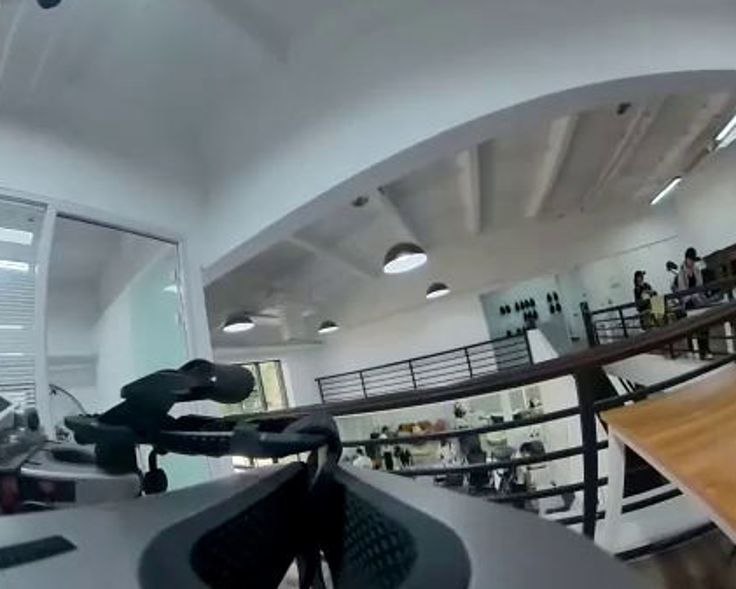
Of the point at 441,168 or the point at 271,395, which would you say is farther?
the point at 271,395

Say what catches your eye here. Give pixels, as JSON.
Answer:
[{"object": "strap", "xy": [319, 509]}]

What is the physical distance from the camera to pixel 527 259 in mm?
5541

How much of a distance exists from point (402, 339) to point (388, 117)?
5.50 metres

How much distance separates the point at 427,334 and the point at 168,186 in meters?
5.77

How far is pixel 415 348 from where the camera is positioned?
20.791 feet

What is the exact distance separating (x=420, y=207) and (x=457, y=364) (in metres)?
3.62

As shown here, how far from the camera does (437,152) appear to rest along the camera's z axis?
140.3cm

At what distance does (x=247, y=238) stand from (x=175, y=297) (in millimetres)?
707

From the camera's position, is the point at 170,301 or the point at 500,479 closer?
the point at 170,301

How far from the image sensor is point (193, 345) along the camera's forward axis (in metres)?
1.52

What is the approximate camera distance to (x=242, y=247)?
173.5 centimetres

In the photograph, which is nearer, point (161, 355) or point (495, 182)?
point (161, 355)

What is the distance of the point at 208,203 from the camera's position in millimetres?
1964

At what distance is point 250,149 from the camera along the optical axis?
1.87 meters

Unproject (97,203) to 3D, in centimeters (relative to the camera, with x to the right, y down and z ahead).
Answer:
(-174.1, -70.6, 120.0)

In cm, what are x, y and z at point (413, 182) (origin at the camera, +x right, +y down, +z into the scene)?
(71.6, -170.7, 404.6)

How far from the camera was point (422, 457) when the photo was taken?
6.22 metres
